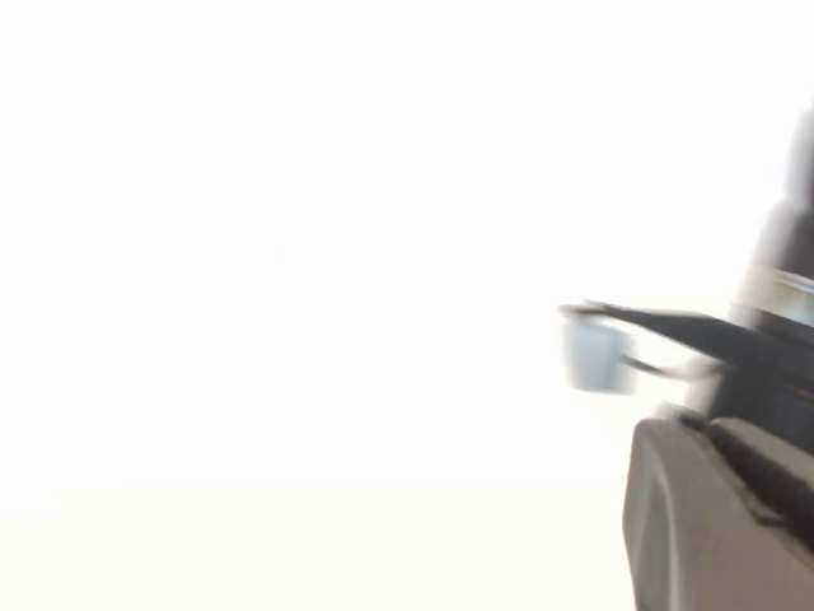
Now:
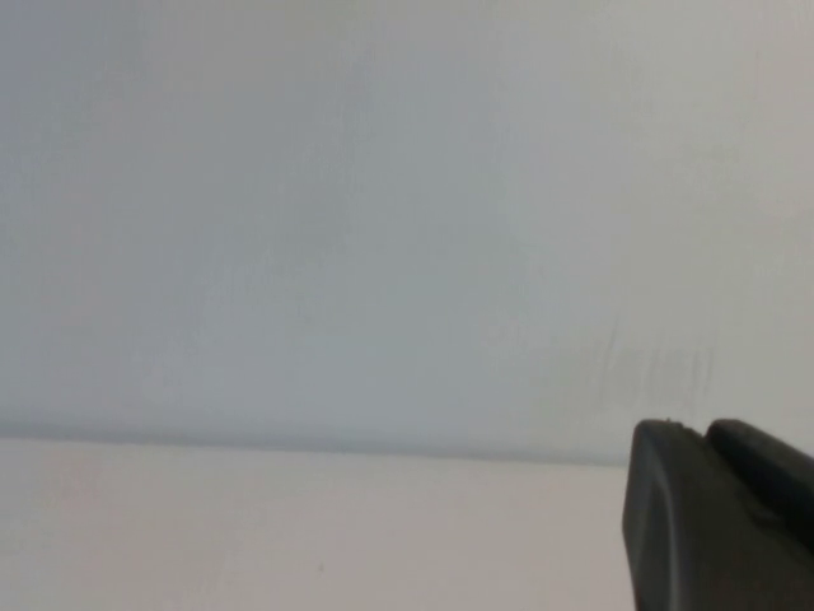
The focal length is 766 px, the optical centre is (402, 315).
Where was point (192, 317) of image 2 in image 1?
out of view
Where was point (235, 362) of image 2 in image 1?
out of view
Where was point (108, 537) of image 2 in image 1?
out of view
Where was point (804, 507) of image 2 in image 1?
on the gripper
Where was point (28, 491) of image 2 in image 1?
out of view
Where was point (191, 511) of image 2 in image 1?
out of view
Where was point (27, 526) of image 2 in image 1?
out of view
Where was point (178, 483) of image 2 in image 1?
out of view
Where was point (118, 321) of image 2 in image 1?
out of view
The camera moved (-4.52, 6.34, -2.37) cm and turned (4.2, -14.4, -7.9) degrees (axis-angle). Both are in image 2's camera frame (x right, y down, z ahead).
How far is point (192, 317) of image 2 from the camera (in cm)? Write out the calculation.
Same point in image 1: out of view, so can't triangulate
Depth by eye ≈ 71.7 cm
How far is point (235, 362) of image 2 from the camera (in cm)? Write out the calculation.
Same point in image 1: out of view, so can't triangulate
Depth by eye ≈ 73.1 cm
